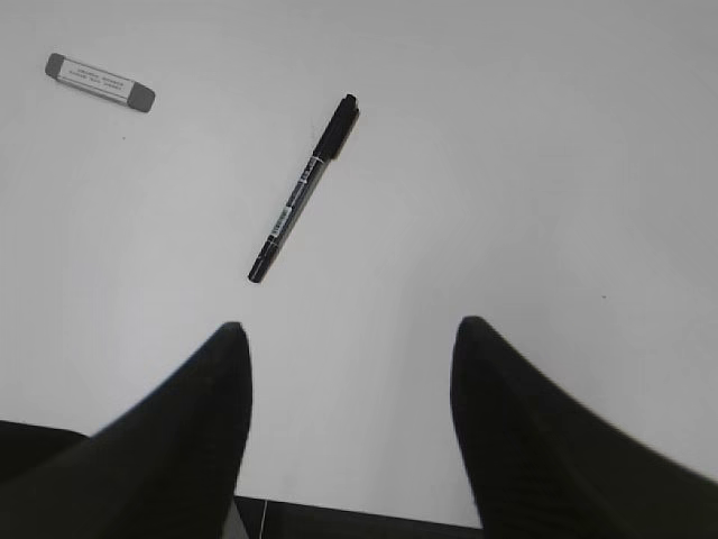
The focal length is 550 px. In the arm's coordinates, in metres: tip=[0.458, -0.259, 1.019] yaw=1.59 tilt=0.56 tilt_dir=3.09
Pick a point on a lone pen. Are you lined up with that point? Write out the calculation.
Lone pen: at (302, 188)
Going straight down, the gripper lands at: (333, 336)
Offset right in the picture ≈ -0.020 m
Offset up in the picture ≈ 0.095 m
Picture right, in the arm's axes = (cos(yaw), sin(yaw)) = (cos(1.59), sin(1.59)) = (-0.019, 1.000)
Picture up, in the arm's axes = (-sin(yaw), cos(yaw)) = (-1.000, -0.019)
Move = offset right × picture right + offset up × picture up = -0.020 × (-0.019, 1.000) + 0.095 × (-1.000, -0.019) = (-0.095, -0.022) m
New position = tip + move = (0.458, -0.259) + (-0.095, -0.022) = (0.363, -0.281) m
Distance to move = √((-0.095)² + (-0.022)²) = 0.098 m
Lined up (within 0.02 m)? 0.098 ≥ 0.02, so no
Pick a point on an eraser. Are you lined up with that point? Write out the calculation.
Eraser: at (98, 81)
Going straight down, the gripper lands at: (333, 336)
Offset right in the picture ≈ -0.149 m
Offset up in the picture ≈ 0.161 m
Picture right, in the arm's axes = (cos(yaw), sin(yaw)) = (cos(1.59), sin(1.59)) = (-0.019, 1.000)
Picture up, in the arm's axes = (-sin(yaw), cos(yaw)) = (-1.000, -0.019)
Move = offset right × picture right + offset up × picture up = -0.149 × (-0.019, 1.000) + 0.161 × (-1.000, -0.019) = (-0.158, -0.152) m
New position = tip + move = (0.458, -0.259) + (-0.158, -0.152) = (0.300, -0.411) m
Distance to move = √((-0.158)² + (-0.152)²) = 0.219 m
Lined up (within 0.02 m)? 0.219 ≥ 0.02, so no
